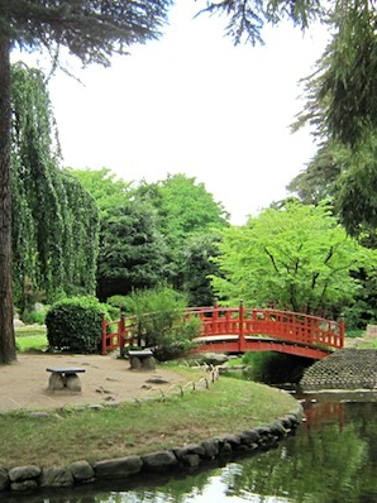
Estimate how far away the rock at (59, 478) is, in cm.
613.7
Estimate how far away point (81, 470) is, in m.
6.273
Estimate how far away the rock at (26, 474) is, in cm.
602.7
